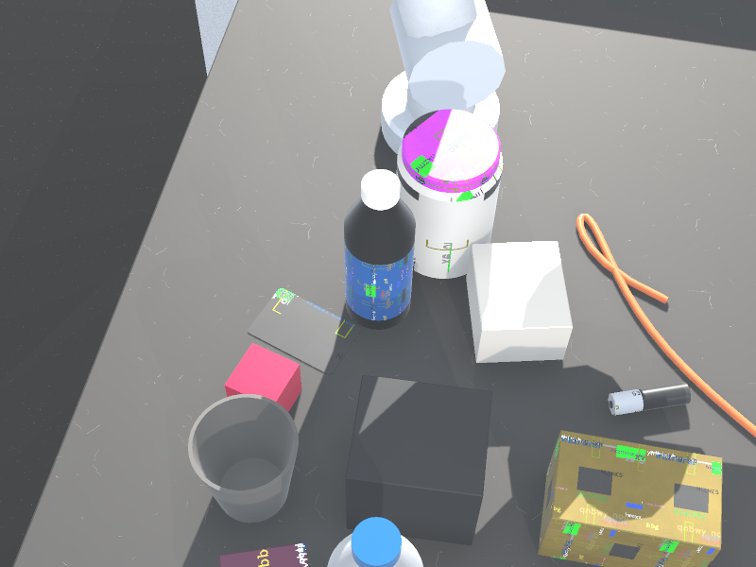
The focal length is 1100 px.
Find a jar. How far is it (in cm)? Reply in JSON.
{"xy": [449, 187], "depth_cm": 88.1}
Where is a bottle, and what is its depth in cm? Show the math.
Position in the image: (379, 253)
Endpoints: (344, 249), (413, 249)
Apparent size = 413 − 344 = 69 px
Physical size ≈ 5.5 cm
Distance = focal length × physical size / apparent size = 1100 × 5.5 / 69 = 87.7 cm
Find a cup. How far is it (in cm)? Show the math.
Position in the image: (245, 455)
Endpoints: (213, 403), (284, 501)
Apparent size = √((284 − 213)² + (501 − 403)²) = 121 px
Physical size ≈ 9.4 cm
Distance = focal length × physical size / apparent size = 1100 × 9.4 / 121 = 85.5 cm
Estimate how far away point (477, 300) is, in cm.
91.6
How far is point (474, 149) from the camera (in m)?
0.90
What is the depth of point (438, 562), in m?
0.84
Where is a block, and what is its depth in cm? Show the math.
Position in the image: (266, 377)
Endpoints: (236, 368), (297, 396)
Apparent size = √((297 − 236)² + (396 − 368)²) = 67 px
Physical size ≈ 5.7 cm
Distance = focal length × physical size / apparent size = 1100 × 5.7 / 67 = 93.6 cm
